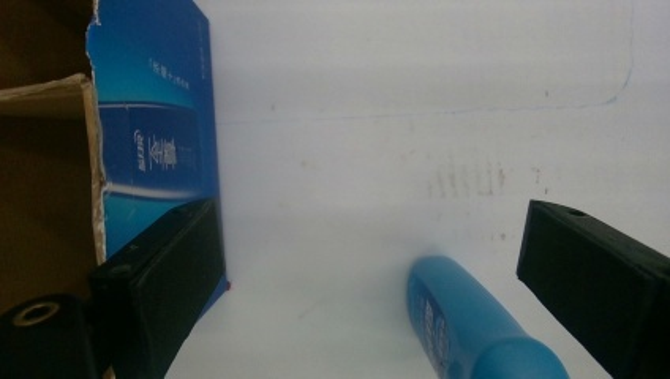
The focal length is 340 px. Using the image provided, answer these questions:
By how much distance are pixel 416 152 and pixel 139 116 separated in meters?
0.210

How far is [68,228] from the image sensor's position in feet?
0.778

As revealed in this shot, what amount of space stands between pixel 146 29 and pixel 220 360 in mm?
271

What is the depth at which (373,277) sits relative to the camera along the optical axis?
0.304 meters

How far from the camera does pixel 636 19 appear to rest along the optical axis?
29.6 cm

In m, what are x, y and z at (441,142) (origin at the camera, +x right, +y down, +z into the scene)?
(0.092, -0.041, 0.297)

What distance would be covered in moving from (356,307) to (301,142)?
0.153 meters

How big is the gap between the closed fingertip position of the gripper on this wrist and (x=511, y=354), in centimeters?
11.2

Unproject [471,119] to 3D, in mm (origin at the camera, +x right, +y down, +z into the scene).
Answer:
(118, -61, 296)

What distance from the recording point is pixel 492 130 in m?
0.297

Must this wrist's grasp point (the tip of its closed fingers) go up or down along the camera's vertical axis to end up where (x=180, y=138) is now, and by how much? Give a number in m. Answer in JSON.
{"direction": "up", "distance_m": 0.041}

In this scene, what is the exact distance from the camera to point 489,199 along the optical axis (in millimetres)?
300

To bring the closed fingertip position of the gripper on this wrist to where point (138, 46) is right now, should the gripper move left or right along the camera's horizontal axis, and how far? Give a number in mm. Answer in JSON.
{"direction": "left", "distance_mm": 110}

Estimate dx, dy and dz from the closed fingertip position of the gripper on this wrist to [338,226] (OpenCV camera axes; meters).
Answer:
(-0.006, 0.025, 0.188)

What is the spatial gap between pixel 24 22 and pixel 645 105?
473mm

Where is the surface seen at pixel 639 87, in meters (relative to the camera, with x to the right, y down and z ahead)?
(0.264, -0.089, 0.296)

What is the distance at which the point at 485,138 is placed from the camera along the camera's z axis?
297mm

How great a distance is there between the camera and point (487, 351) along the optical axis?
0.167m

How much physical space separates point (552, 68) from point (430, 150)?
5.00 inches

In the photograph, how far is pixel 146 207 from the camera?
0.176 metres

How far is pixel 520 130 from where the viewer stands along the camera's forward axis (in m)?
0.297

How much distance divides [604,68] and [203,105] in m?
0.339
